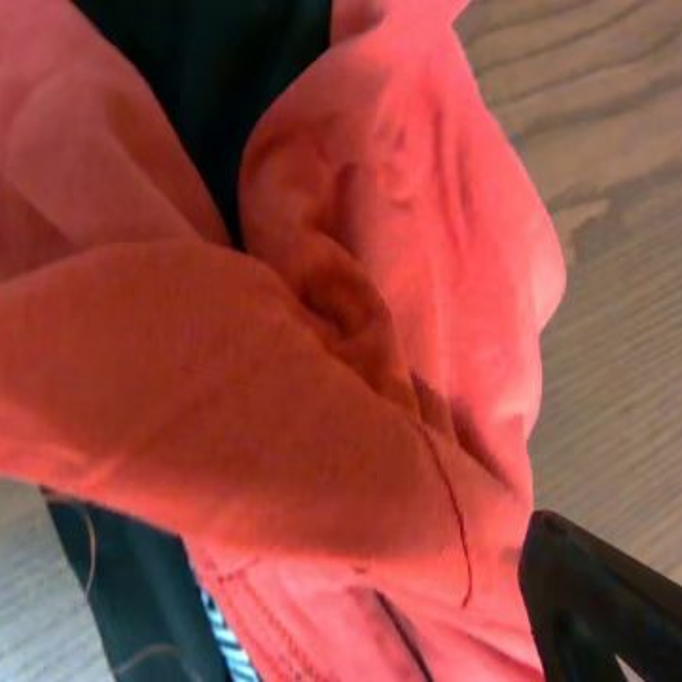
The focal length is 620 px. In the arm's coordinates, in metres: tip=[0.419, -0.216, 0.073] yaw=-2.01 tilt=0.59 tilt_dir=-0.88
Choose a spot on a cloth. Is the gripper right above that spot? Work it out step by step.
Cloth: pixel (275, 396)
Going straight down, the gripper lands at: (211, 528)
Gap right in the image ≈ 0.011 m
Gap up in the image ≈ 0.026 m
Image right, in the arm's axes = (cos(yaw), sin(yaw)) = (cos(-2.01), sin(-2.01)) = (-0.425, -0.905)
Image up, in the arm's axes = (-sin(yaw), cos(yaw)) = (0.905, -0.425)
Move = gap right × image right + gap up × image up = 0.011 × (-0.425, -0.905) + 0.026 × (0.905, -0.425) = (0.019, -0.021) m
Target = tip + move = (0.419, -0.216) + (0.019, -0.021) = (0.438, -0.237) m
Distance to move = √(0.019² + (-0.021)²) = 0.028 m
Lined up (within 0.02 m)? 0.028 ≥ 0.02, so no
